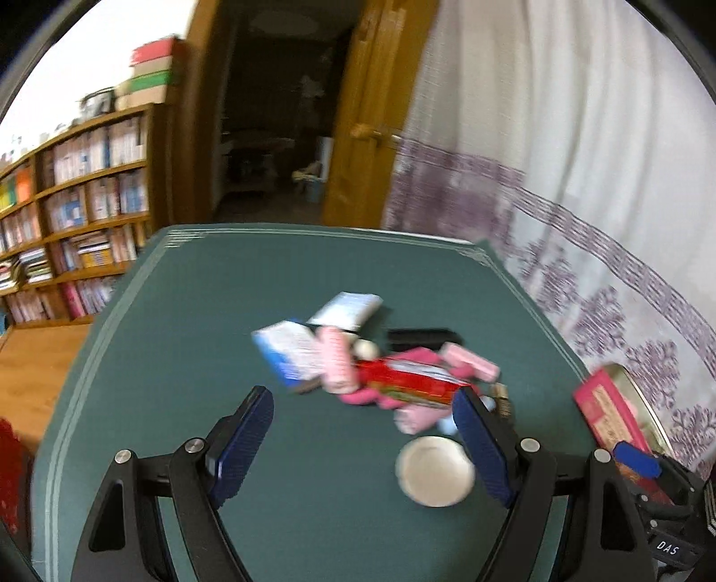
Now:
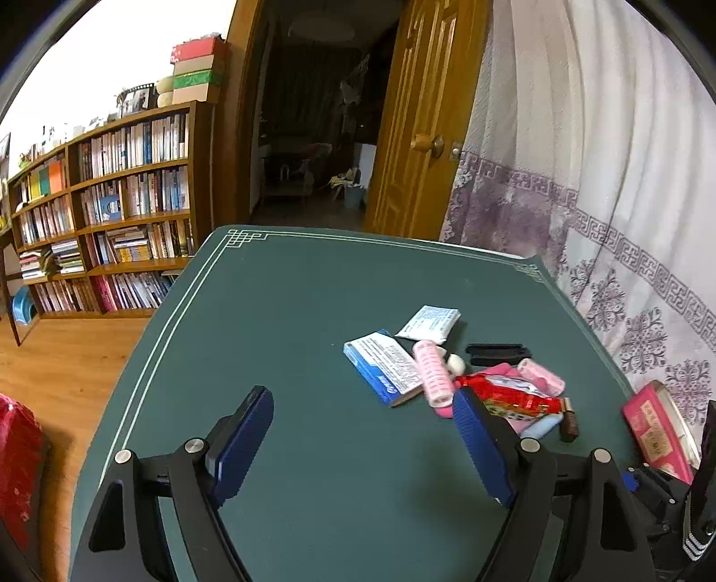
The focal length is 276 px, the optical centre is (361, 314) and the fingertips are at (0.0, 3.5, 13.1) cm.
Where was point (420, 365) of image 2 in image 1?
[325, 351]
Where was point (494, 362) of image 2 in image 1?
[411, 347]
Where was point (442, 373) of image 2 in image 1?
[344, 358]
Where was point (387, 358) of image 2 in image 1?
[292, 345]
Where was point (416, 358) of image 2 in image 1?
[322, 344]
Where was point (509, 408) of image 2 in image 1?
[419, 396]
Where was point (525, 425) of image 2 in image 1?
[443, 414]
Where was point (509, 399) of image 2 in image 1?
[415, 385]
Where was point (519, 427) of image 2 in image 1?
[434, 415]
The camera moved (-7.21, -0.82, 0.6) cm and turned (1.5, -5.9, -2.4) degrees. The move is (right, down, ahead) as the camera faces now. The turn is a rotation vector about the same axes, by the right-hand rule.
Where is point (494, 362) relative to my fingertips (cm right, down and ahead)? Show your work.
Match in image 1: (411, 347)
Lens distortion: too large to triangulate
Depth by eye ≈ 32.2 cm
Right of the camera ≈ 17.1 cm
Down from the camera ≈ 6.2 cm
Offset = (right, down, depth) - fingertips = (17.1, 6.2, 32.2) - (0.0, 3.5, 13.1) = (17.1, 2.7, 19.1) cm
If I closed now, would that point be between the fingertips? no
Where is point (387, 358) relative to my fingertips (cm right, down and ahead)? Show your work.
Match in image 1: (292, 345)
Lens distortion: small
Corrected for the turn = (292, 345) rotated by (-1.5, 5.9, 2.4) degrees = (320, 349)
Disparity in x = 320 - 387 = -67 px
Pixels from centre = 320 - 361 = -41 px
Depth = (focal length · move right - pixels from centre · move ahead) / disparity = (276 · (-7.21) - (-41) · 0.6) / (-67) = (-1989.96 - (-24.6)) / (-67) = -1965.36 / (-67) = 29.3 cm
Right of the camera = (x - centre x) · depth / focal length = (387 - 361) · 29.3 / 276 = 2.8 cm
Down from the camera = (y - centre y) · depth / focal length = (358 - 314) · 29.3 / 276 = 4.7 cm
Offset = (right, down, depth) - fingertips = (2.8, 4.7, 29.3) - (0.0, 3.5, 13.1) = (2.8, 1.2, 16.2) cm
If I closed now, would that point be between the fingertips? no
